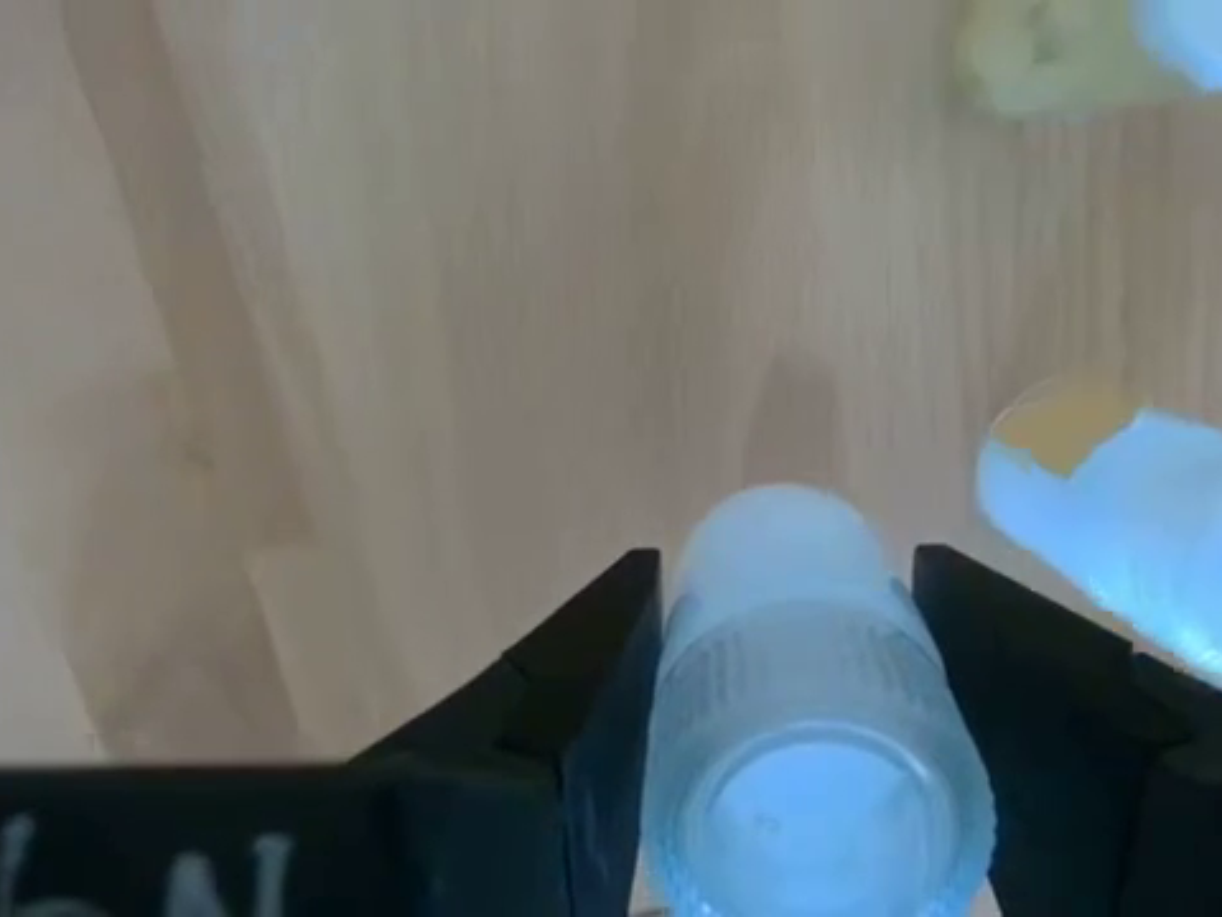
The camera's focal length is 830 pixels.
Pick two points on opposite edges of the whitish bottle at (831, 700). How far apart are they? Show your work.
Physical span ~ 2.8 cm
Edge pixels: (655, 700), (953, 700)
Span in pixels = 953 - 655 = 298 px
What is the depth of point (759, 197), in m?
0.150
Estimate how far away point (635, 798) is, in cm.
8.6
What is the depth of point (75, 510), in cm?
19.6
